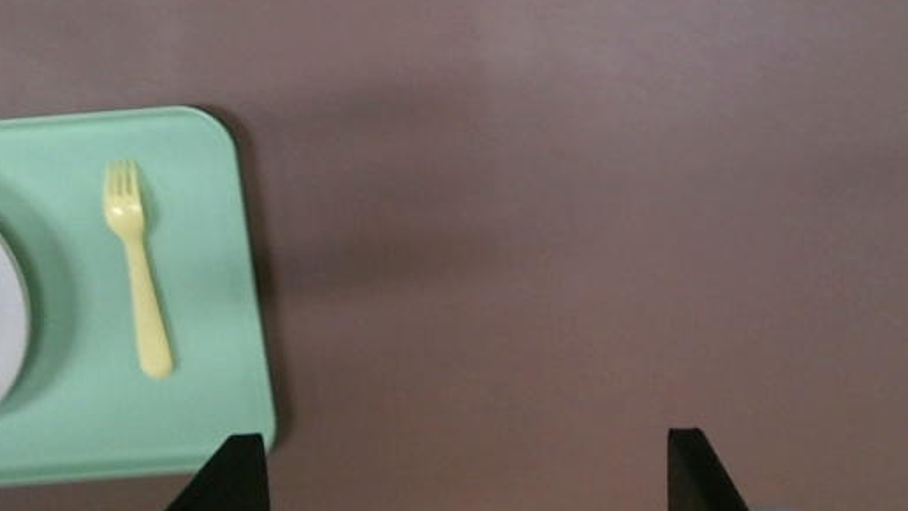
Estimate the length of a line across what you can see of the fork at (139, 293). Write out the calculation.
Real size ≈ 15.9 cm
Edge pixels: (115, 161), (155, 377)
Apparent size = √((155 - 115)² + (377 - 161)²) = 220 px
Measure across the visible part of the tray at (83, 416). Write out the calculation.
Real size ≈ 27.2 cm
Edge pixels: (85, 115), (112, 477)
Apparent size = √((112 - 85)² + (477 - 115)²) = 363 px
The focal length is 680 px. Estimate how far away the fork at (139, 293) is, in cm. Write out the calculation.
Depth = focal length × real size / apparent size = 680 × 15.9 / 220 = 49.1 cm
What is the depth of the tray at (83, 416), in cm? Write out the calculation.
Depth = focal length × real size / apparent size = 680 × 27.2 / 363 = 51.0 cm
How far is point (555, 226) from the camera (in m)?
0.479
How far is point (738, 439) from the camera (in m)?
0.507
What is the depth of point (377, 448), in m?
0.508
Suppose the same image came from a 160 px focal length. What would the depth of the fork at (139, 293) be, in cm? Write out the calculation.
Depth = focal length × real size / apparent size = 160 × 15.9 / 220 = 11.6 cm
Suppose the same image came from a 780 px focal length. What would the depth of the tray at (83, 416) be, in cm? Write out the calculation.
Depth = focal length × real size / apparent size = 780 × 27.2 / 363 = 58.4 cm
